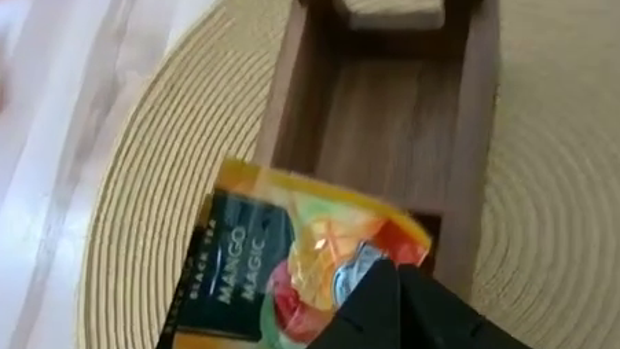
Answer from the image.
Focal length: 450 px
**Say how far the spot at pixel [528, 227] is from the spot at pixel [385, 243]. I need it in inches.**
2.7

**distance from camera to the spot at pixel [528, 227], in inches?**
6.5

**Depth to the spot at pixel [147, 105], please. I need it in inches.**
10.5

**Depth to the spot at pixel [131, 228], please. I need it in inches.**
9.6

**What's the range from the camera to the spot at pixel [529, 289], in inches?**
6.2

**When you look at this photo, can you tell me which of the two, the spot at pixel [385, 243] or the spot at pixel [76, 171], is positioned farther away from the camera that took it?**
spot at pixel [76, 171]

**does the spot at pixel [359, 37] exceed 13 in in distance from the camera
Reply YES or NO.**
NO.

